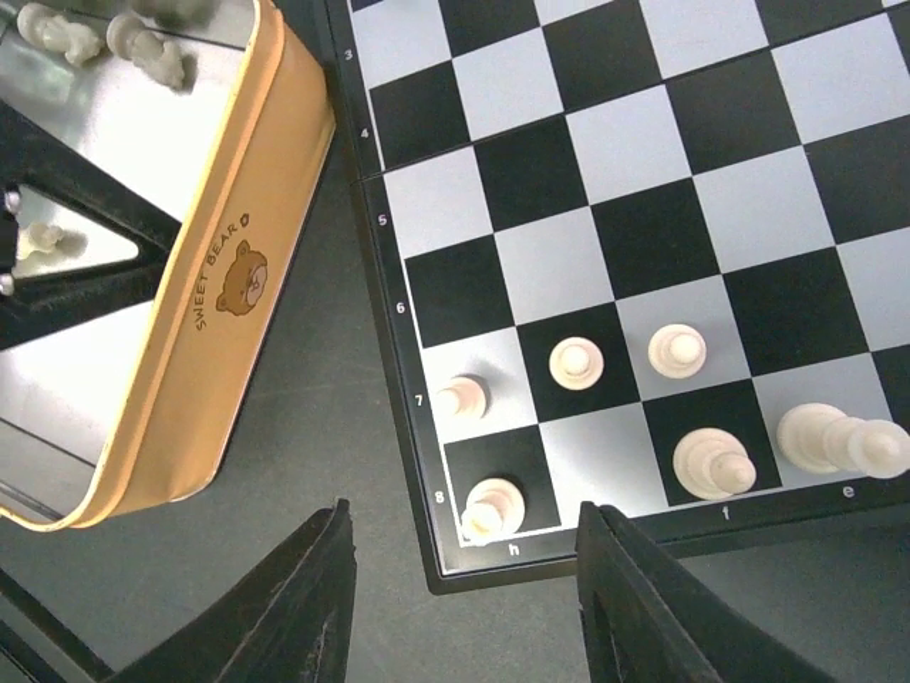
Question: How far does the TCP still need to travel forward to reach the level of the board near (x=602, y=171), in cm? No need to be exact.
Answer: 11 cm or so.

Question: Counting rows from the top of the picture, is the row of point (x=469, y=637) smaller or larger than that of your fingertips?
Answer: The row number is larger for point (x=469, y=637).

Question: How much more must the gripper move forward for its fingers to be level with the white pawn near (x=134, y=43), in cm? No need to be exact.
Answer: 17 cm along the approach axis.

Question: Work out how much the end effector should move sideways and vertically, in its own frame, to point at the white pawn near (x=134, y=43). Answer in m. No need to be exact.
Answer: The gripper should go 0.13 m to the left and 0.08 m up.

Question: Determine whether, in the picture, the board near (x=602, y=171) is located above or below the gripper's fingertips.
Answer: In the picture, the board near (x=602, y=171) is above the gripper's fingertips.

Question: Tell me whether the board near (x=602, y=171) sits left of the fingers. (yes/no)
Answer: No.

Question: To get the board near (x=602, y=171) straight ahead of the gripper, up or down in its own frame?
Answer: In the end effector's frame, the vertical direction toward the board near (x=602, y=171) is up.

